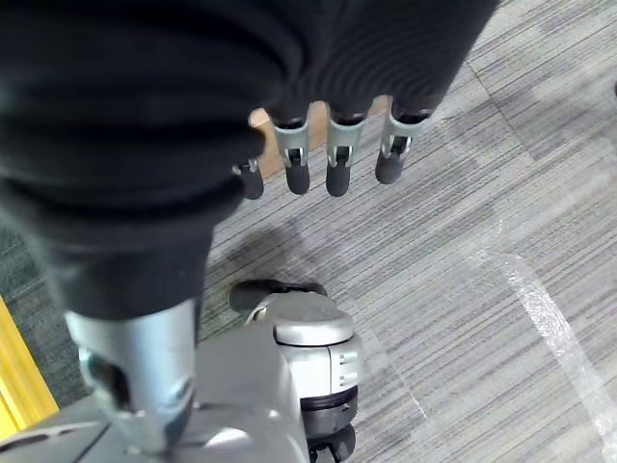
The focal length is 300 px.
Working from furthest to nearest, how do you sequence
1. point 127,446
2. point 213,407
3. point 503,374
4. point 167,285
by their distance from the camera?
1. point 503,374
2. point 213,407
3. point 127,446
4. point 167,285

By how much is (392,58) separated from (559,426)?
0.790m

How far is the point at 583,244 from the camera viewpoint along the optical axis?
0.576 metres

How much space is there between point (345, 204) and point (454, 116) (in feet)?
0.893

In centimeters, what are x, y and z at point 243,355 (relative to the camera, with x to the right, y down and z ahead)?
(-3.1, 7.0, 19.2)

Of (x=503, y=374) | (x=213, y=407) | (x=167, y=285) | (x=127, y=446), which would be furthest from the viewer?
(x=503, y=374)

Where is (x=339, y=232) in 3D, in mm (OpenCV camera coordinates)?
(92, -24, 589)

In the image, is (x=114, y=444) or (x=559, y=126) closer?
(x=114, y=444)

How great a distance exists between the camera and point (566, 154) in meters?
0.582

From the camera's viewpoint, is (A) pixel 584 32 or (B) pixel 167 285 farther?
(A) pixel 584 32

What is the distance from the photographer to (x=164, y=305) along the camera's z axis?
66mm

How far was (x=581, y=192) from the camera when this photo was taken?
0.579 m

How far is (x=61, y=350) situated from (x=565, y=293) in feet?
3.151

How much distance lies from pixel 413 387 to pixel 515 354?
8.00 inches

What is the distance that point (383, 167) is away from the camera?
0.566ft

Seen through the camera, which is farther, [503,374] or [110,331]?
[503,374]

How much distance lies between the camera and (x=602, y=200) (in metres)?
0.577

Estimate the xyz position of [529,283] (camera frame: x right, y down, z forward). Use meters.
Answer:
(0.451, 0.072, 0.578)

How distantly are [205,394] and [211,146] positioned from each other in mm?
125

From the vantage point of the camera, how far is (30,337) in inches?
22.76

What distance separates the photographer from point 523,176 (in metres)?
0.584

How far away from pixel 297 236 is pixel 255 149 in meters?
0.520

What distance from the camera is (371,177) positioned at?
594 mm
